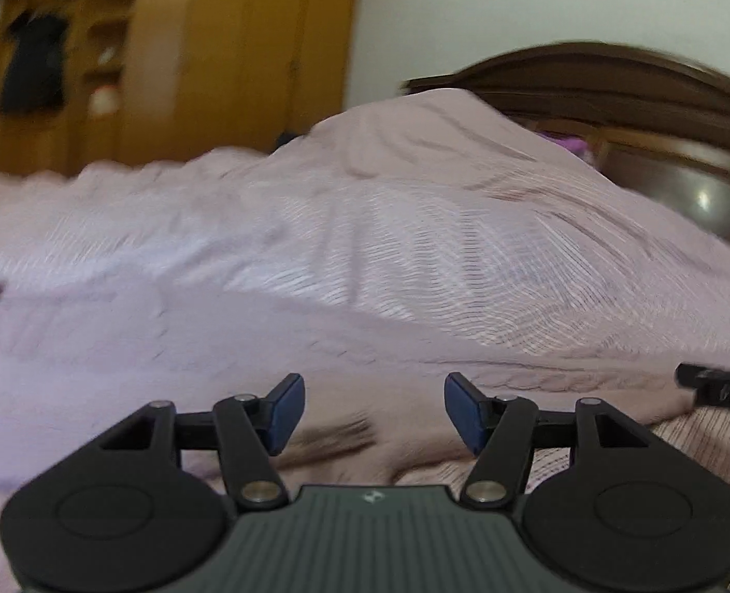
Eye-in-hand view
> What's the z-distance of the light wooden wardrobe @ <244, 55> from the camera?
255.5 centimetres
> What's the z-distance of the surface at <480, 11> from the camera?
179.7 centimetres
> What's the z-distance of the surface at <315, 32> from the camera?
274.5 centimetres
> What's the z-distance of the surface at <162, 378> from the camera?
22.0 centimetres
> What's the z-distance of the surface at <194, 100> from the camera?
251.1 centimetres
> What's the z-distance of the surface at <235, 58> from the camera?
253.0 centimetres
